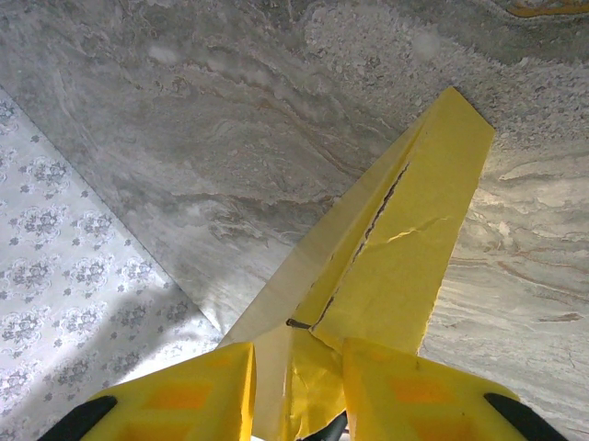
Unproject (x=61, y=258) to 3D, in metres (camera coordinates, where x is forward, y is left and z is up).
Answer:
(0.619, 0.408, -0.066)

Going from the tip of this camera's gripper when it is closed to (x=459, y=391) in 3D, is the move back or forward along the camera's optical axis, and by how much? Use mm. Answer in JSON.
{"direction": "back", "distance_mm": 29}

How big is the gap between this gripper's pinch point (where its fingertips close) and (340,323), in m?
0.014

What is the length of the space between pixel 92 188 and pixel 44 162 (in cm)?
8.4

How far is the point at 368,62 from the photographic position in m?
0.179

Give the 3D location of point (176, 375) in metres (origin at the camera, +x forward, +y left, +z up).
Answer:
(0.073, 0.024, -0.031)

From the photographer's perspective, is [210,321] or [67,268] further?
[210,321]

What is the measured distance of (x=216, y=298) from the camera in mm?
619

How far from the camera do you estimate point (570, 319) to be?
20.8 cm

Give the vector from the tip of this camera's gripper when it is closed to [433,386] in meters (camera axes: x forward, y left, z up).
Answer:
(-0.024, -0.026, 0.003)

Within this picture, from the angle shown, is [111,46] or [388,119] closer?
[388,119]

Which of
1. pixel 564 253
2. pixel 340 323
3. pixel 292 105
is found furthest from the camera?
pixel 292 105

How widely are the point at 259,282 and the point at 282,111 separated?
0.266 metres

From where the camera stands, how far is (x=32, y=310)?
589 mm

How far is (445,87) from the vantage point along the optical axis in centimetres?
16.5

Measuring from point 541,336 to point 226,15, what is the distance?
282 millimetres

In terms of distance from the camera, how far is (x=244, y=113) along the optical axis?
259mm

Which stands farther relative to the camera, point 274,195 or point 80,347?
point 80,347

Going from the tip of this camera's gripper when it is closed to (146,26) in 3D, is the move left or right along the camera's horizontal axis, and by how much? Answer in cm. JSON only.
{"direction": "left", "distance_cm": 11.0}

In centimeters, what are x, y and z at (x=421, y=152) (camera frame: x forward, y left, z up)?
(13.1, -4.6, 2.5)

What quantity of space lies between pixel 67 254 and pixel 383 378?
0.696m

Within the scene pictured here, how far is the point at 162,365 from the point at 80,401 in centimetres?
14.8

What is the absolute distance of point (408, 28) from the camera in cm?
15.8

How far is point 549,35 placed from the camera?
0.429ft

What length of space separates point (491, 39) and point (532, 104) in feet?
0.104

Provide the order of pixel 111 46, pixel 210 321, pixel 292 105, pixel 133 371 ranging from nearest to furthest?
pixel 292 105 → pixel 111 46 → pixel 133 371 → pixel 210 321

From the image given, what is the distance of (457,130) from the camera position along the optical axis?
0.480ft
